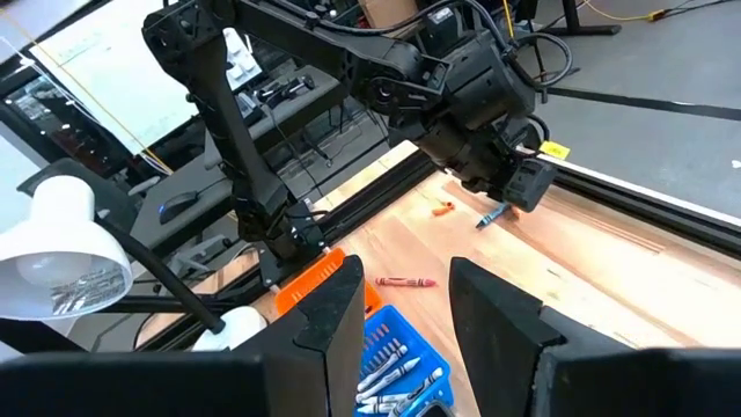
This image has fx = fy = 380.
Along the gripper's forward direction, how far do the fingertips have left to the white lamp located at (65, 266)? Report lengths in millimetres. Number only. 249
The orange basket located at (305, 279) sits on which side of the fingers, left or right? left
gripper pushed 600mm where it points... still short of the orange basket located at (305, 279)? No
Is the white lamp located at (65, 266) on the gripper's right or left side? left
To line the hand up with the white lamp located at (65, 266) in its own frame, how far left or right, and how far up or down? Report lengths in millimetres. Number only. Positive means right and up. -342, -141
